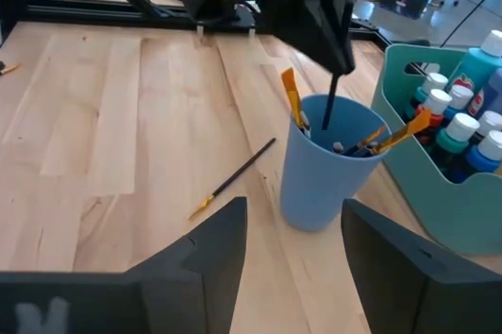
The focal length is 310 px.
camera range to the thin black paintbrush at 231,178 (centimeters): 35
depth of the blue cup at 326,175 (centimeters): 24
the thin black paintbrush at 231,178 lateral position vs fingertips (centimeters): 6 to the left
